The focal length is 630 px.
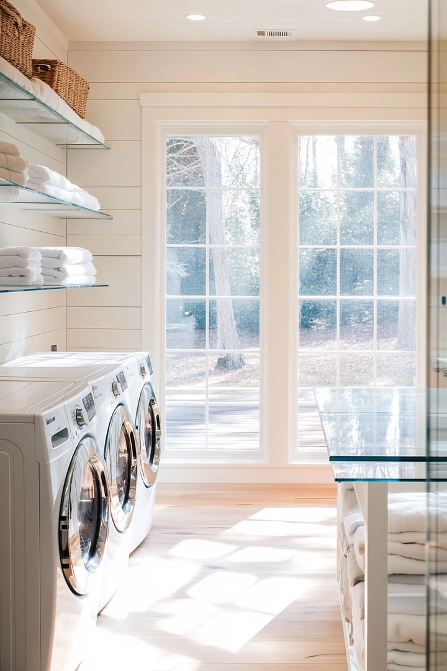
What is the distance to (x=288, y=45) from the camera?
12.4ft

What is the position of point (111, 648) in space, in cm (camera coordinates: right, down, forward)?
(-39, 110, 221)

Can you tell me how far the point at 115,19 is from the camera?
345 centimetres

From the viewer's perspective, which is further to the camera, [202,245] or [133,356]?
[202,245]

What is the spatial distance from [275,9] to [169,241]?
56.3 inches

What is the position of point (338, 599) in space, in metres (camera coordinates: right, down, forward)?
(0.46, 1.06, 2.54)

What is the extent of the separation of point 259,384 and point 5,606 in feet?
8.12

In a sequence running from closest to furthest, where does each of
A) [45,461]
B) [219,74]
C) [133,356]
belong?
[45,461] → [133,356] → [219,74]

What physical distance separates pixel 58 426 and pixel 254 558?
1512 millimetres

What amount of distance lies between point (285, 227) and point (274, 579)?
2071mm

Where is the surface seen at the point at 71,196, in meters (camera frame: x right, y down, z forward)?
(-0.72, -0.66, 3.00)

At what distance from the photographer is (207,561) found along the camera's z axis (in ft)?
9.46

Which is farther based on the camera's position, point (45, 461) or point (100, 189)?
point (100, 189)

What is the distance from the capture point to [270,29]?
11.7 ft

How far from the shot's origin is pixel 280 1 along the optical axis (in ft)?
10.4

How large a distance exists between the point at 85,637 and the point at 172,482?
1968mm

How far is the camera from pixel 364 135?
12.8 feet

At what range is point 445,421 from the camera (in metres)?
0.75

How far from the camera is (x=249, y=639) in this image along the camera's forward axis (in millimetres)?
2264

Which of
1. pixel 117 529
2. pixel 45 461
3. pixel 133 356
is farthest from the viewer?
pixel 133 356

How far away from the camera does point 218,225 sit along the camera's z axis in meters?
3.95

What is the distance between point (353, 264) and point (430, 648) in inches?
131

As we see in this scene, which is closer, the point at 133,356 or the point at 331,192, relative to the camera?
the point at 133,356
